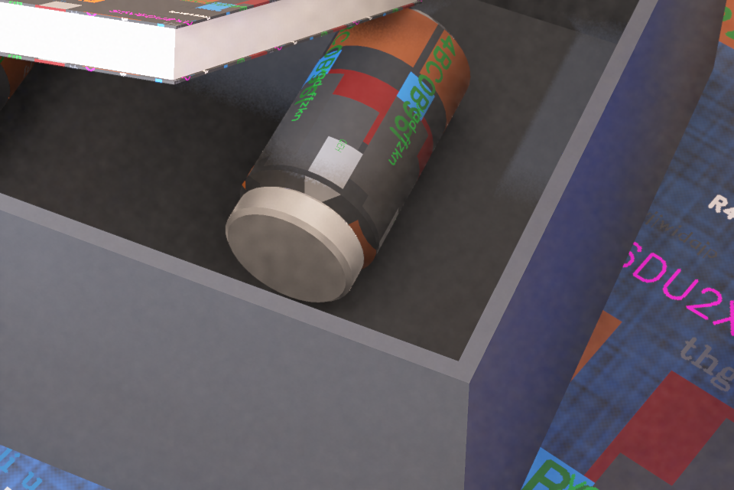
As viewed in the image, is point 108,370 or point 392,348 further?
point 108,370

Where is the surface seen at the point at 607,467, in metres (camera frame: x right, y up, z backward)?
(0.094, -0.086, -0.752)

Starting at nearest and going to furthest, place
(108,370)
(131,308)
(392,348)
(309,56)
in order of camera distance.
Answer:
(392,348) < (131,308) < (108,370) < (309,56)

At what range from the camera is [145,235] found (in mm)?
819

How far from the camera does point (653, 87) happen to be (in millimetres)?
723

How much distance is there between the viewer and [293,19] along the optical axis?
0.711 meters

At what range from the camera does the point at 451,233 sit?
2.680 feet

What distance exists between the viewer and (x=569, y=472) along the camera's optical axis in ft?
2.464

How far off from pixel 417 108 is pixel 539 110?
0.085 meters

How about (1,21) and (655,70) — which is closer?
(1,21)

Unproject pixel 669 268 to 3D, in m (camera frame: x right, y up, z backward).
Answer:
(0.126, -0.010, -0.808)

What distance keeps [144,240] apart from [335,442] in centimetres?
20.6

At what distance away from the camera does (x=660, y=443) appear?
758mm

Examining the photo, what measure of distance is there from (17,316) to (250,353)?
9.8 centimetres

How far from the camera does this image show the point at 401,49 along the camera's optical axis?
0.798m

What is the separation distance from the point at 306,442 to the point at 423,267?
0.567 ft

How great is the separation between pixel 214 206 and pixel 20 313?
174 millimetres

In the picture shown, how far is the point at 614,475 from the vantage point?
75.0 cm

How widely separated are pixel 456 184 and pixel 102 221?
0.500ft

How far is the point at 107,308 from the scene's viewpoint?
0.637 m

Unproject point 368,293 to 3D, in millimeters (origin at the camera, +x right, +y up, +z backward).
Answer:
(1, -20, -799)

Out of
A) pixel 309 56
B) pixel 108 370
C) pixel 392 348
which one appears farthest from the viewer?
pixel 309 56
